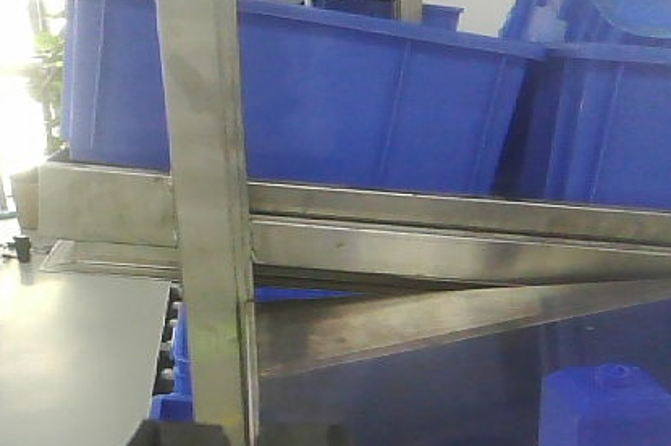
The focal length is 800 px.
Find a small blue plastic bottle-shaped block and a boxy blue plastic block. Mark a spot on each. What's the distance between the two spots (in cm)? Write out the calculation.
Small blue plastic bottle-shaped block: at (615, 429), depth ≈ 31.7 cm
Boxy blue plastic block: at (633, 126), depth ≈ 75.1 cm
Gap in the image plane ≈ 31.0 cm
Depth gap = 75.1 − 31.7 = 43.4 cm
Straight-line distance = √(gap in the image plane² + depth gap²) = √(31.0² + 43.4²) = 53.3 cm
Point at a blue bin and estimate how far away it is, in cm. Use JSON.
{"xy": [362, 102], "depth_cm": 78.2}
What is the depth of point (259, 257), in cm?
69.5
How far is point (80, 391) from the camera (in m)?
2.30
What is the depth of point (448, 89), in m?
0.79
